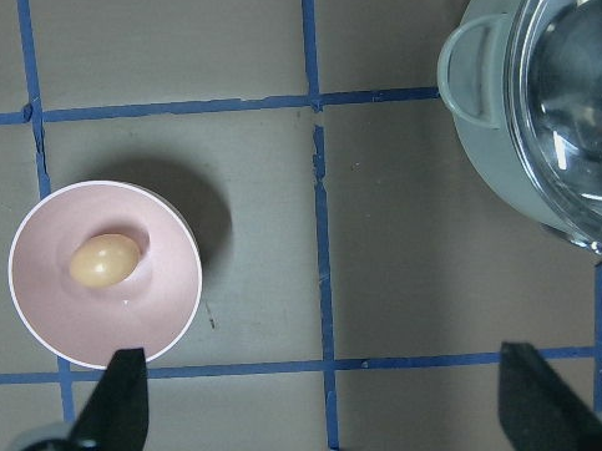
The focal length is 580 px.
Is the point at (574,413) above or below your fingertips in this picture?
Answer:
below
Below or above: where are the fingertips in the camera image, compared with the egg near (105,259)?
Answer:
below
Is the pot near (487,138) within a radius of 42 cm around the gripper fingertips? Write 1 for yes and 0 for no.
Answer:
1
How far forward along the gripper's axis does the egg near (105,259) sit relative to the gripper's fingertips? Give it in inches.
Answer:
~11.9 in
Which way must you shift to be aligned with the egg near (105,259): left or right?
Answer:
left
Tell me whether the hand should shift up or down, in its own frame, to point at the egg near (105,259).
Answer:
down
